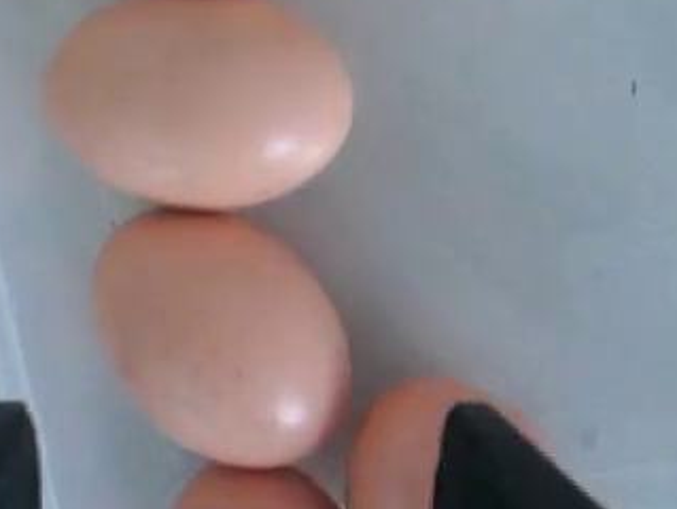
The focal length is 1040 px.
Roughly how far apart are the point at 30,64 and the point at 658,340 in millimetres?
144

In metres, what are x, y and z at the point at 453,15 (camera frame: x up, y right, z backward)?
(0.048, 0.023, -0.213)

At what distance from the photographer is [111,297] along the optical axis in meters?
0.195

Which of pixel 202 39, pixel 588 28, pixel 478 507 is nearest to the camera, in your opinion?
pixel 478 507

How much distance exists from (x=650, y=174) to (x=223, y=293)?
0.091 meters

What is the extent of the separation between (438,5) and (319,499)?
0.333 feet

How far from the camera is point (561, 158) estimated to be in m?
0.217

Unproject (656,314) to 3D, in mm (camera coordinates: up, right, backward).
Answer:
(-12, 65, -223)

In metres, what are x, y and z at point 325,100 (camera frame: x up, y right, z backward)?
(0.027, -0.002, -0.181)

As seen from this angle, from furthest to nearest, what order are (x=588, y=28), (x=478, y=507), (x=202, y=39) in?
(x=588, y=28), (x=202, y=39), (x=478, y=507)

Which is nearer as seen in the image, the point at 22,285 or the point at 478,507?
the point at 478,507

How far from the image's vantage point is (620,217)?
21.9 cm

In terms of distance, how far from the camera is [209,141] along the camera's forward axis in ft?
0.582

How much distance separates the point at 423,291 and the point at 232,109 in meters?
0.067

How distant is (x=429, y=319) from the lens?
22.6 cm

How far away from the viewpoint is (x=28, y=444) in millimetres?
109

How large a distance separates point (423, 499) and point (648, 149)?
0.083 meters

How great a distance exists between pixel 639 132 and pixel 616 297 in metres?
0.034

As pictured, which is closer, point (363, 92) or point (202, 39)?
point (202, 39)

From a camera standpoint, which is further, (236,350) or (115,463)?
(115,463)

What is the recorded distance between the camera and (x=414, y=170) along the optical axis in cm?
21.9

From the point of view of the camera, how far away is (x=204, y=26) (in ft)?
0.588

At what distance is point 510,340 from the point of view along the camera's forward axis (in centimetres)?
22.6
